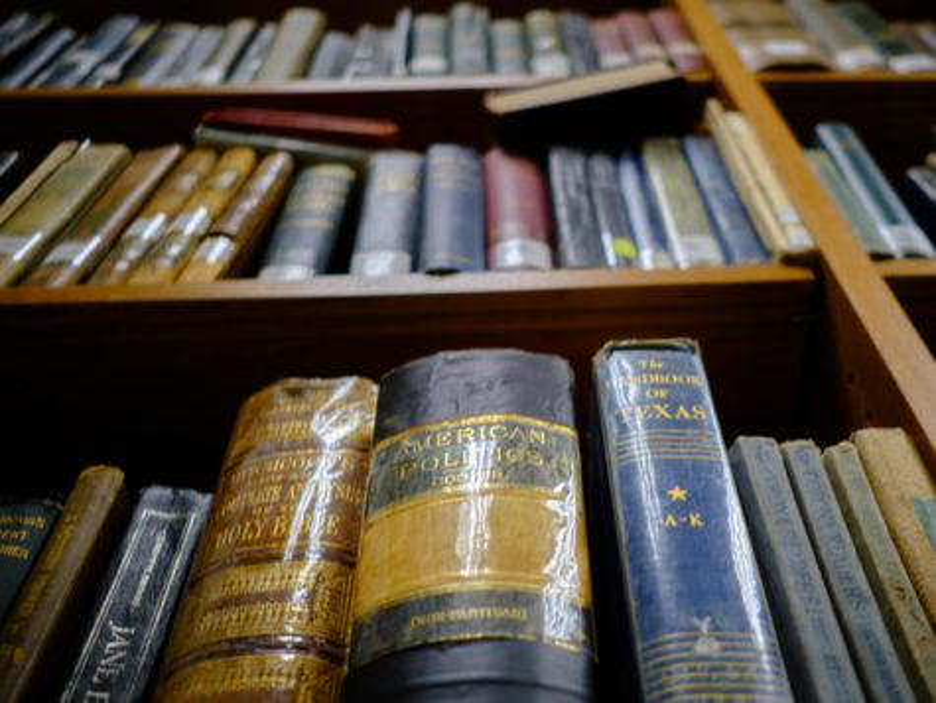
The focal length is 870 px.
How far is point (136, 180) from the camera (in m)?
0.879
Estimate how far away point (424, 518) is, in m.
0.526
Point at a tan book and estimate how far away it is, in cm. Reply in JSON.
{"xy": [105, 219], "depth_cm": 81.4}
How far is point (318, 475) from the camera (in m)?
0.614
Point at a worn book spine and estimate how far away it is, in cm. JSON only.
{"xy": [844, 577], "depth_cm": 53.0}
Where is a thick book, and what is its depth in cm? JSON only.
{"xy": [676, 532], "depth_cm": 51.1}
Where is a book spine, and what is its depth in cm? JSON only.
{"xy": [511, 534], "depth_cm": 51.3}
